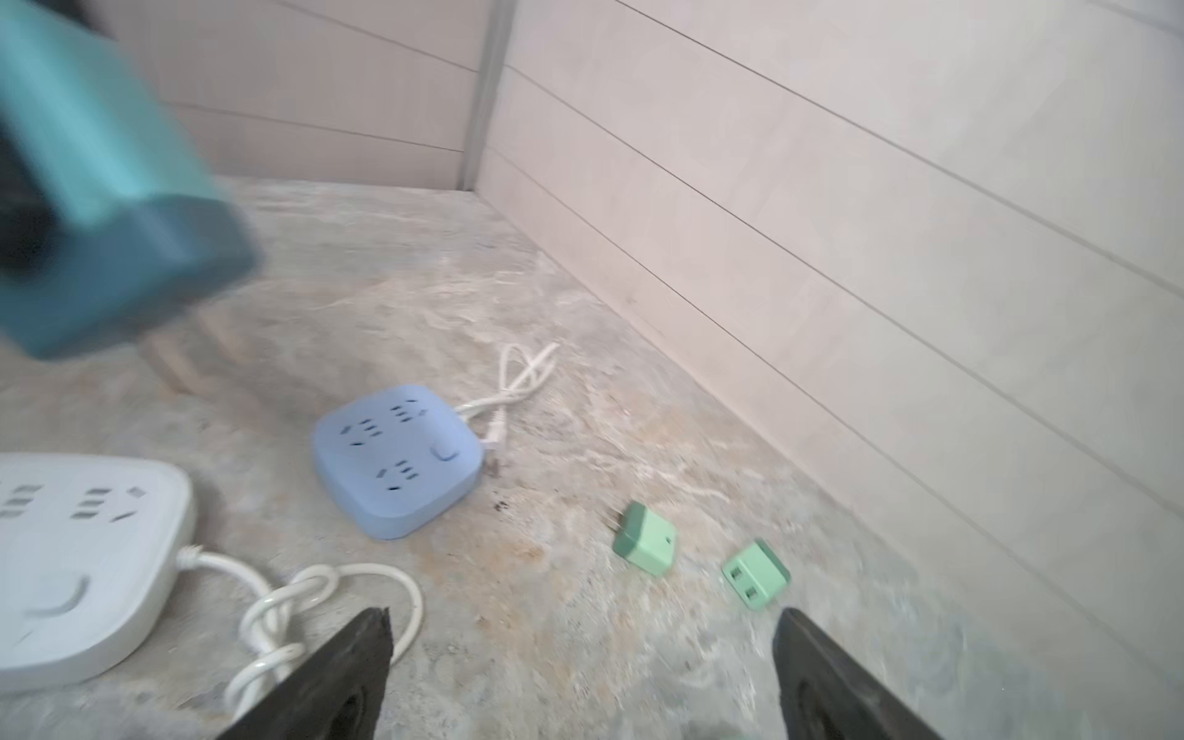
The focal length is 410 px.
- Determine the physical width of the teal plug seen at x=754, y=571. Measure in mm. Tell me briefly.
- Width-wise, the teal plug seen at x=754, y=571 comes in at 49 millimetres.
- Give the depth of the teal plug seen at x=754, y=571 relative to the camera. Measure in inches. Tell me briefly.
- From the viewpoint of this photo, the teal plug seen at x=754, y=571 is 14.1 inches away.
